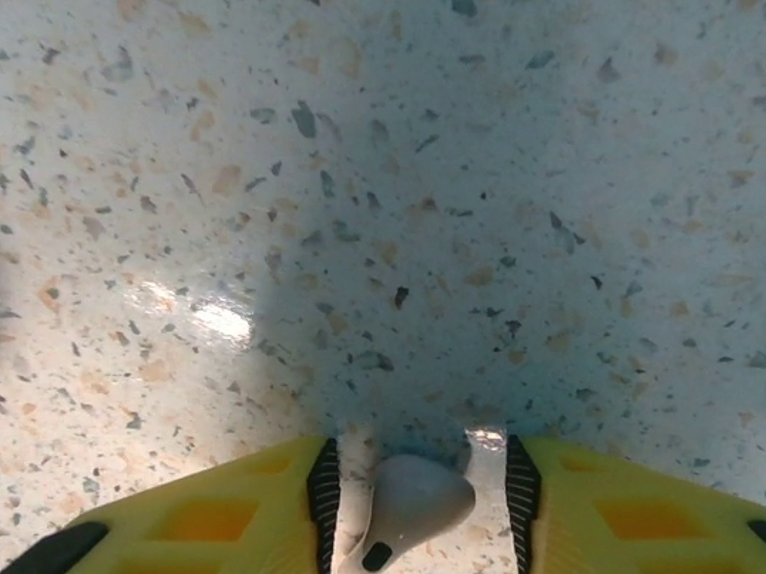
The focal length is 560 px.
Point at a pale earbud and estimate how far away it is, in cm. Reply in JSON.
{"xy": [415, 504], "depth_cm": 8.5}
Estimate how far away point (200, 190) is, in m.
0.082
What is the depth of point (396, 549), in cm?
8.4
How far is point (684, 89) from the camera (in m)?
0.074
